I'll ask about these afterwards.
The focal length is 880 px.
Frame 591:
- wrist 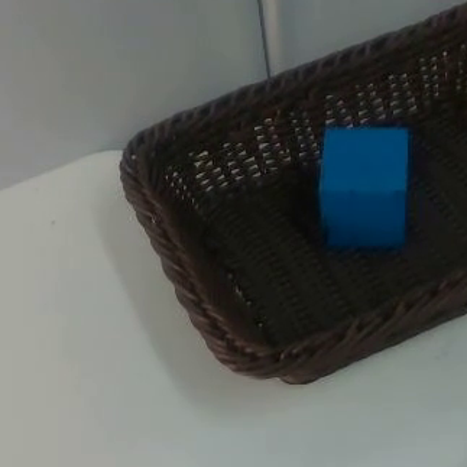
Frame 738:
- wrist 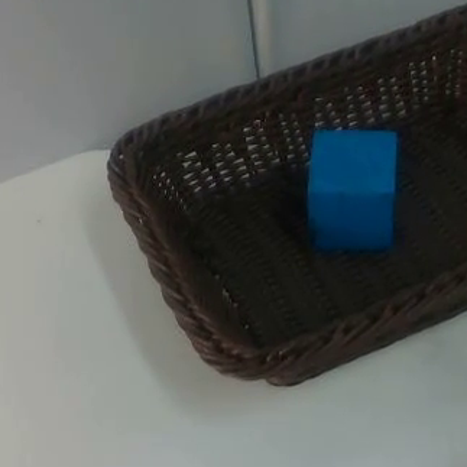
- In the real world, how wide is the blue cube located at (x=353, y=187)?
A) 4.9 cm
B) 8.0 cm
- A
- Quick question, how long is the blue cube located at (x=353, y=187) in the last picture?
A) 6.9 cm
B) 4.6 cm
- A
